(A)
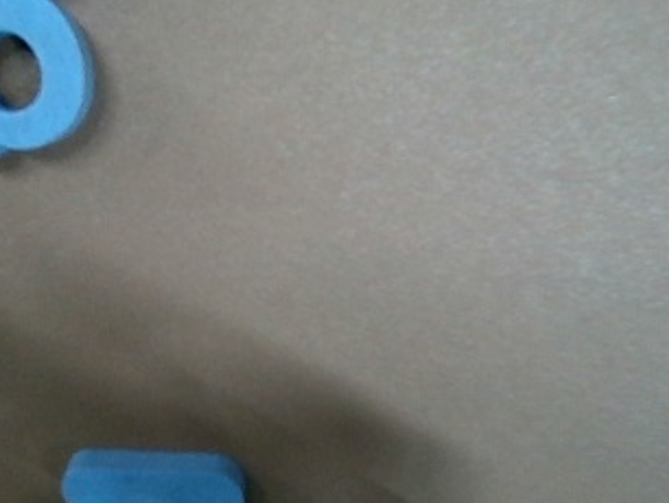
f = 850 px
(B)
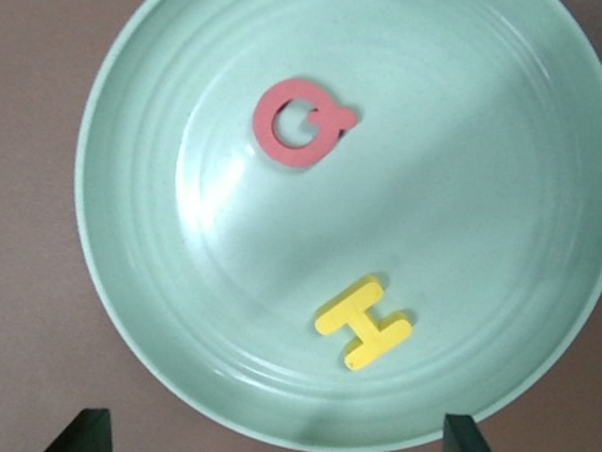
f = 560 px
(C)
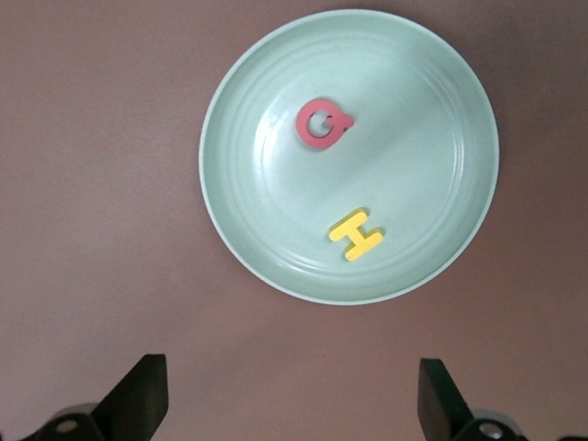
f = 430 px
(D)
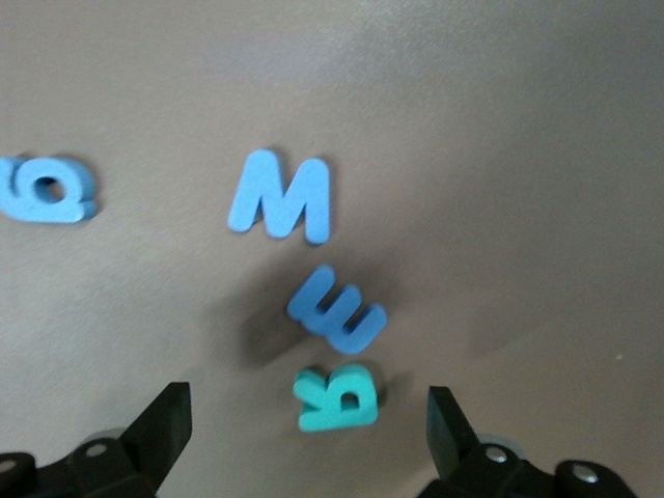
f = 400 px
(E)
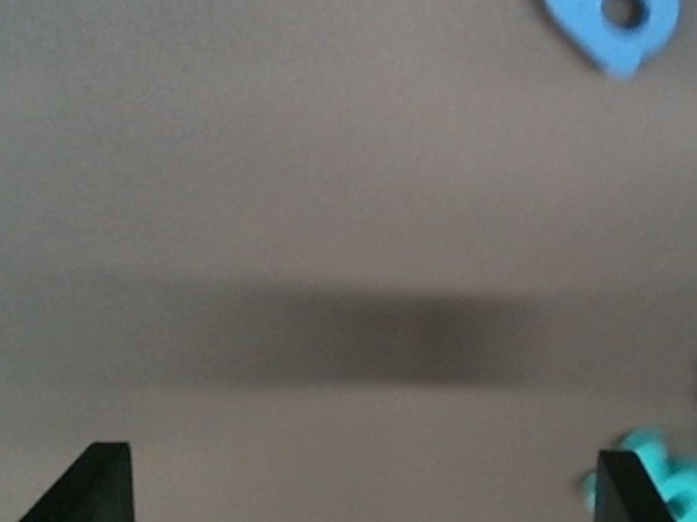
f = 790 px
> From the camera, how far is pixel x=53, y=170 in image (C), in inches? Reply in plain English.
It's 12.7 inches away.
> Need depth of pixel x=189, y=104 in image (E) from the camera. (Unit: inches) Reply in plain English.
Close to 7.7 inches.
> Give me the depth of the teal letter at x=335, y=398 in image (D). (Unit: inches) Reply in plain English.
Roughly 6.6 inches from the viewpoint.
